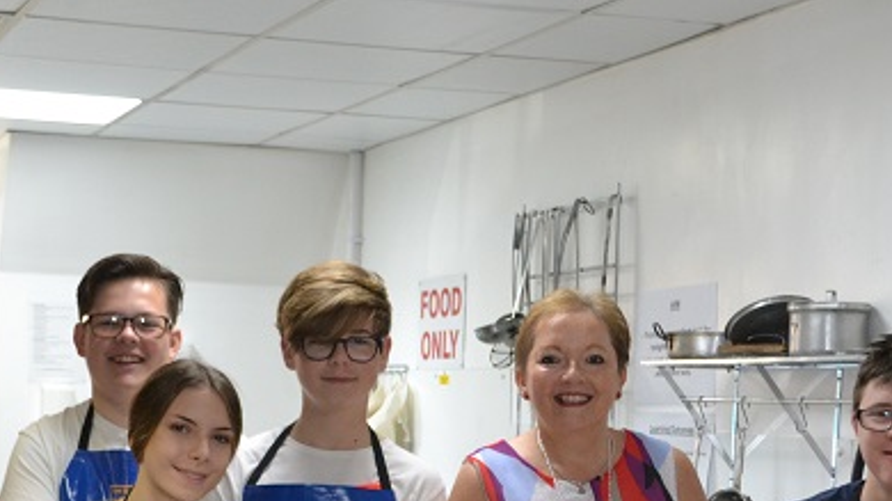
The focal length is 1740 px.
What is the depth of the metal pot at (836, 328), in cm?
355.1
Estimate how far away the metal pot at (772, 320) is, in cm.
374.2
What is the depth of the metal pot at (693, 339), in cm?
385.4
